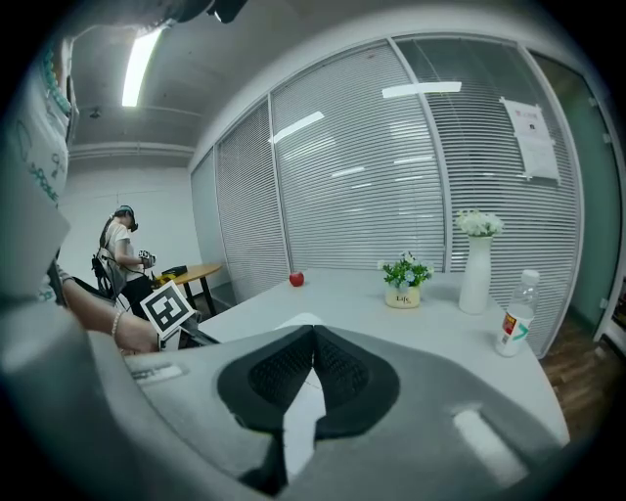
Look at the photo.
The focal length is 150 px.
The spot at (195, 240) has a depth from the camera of 92.8 in.
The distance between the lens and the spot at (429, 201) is 25.7 in.
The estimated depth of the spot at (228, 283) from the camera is 77.1 in.
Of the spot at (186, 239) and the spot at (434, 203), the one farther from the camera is the spot at (186, 239).
